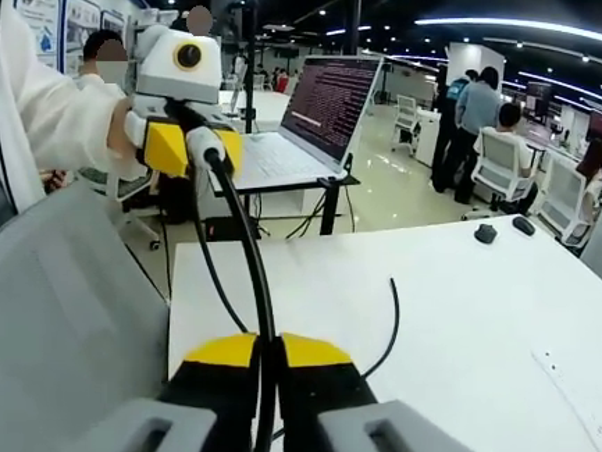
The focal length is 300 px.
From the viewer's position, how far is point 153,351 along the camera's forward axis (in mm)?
331

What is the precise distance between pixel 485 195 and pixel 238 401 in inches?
147.59

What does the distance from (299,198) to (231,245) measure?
174.8 cm

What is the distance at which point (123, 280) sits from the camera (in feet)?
1.072

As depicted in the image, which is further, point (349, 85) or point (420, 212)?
point (420, 212)

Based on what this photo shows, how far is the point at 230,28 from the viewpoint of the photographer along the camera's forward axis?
121.7 centimetres

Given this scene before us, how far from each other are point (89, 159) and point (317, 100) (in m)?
0.528

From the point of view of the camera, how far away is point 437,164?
334.4cm

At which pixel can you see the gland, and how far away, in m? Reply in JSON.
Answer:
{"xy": [207, 145], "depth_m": 0.152}

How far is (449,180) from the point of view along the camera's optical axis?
316.8 centimetres

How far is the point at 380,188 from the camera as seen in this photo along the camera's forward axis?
3.168m

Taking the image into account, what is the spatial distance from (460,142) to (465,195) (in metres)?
0.600

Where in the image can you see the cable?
[252, 244]

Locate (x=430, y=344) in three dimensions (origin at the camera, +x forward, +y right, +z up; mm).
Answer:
(408, 208, -189)

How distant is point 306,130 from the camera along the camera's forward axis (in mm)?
680

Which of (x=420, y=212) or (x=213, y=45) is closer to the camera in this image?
(x=213, y=45)

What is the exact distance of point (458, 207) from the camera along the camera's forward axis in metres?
2.937

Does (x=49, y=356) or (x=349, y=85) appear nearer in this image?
(x=49, y=356)

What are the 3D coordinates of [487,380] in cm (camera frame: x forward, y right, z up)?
(33.9, 29.3, -24.1)
